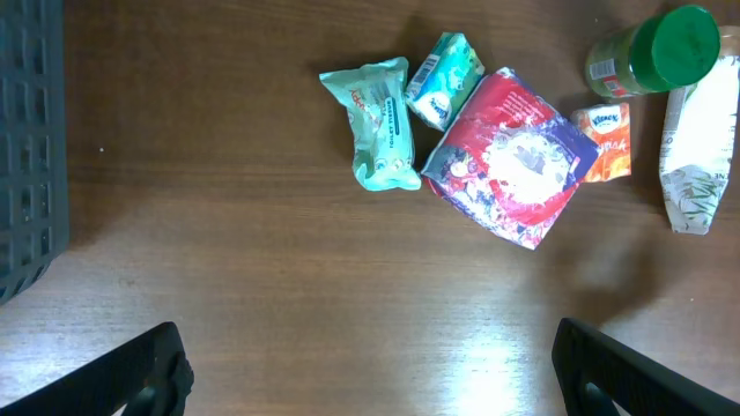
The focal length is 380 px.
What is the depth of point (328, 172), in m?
0.376
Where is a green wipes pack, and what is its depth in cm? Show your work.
Pixel: (365, 88)
Opposite edges: (362, 66), (388, 188)
Size in pixels = √((388 − 362)² + (188 − 66)²) = 125 px
True size ≈ 11.5 cm
Distance from the camera = focal length × true size / size in pixels = 380 × 11.5 / 125 = 35.0 cm
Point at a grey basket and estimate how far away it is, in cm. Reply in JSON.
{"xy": [35, 206], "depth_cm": 28.8}
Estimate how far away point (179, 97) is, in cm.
34.6
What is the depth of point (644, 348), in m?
0.463
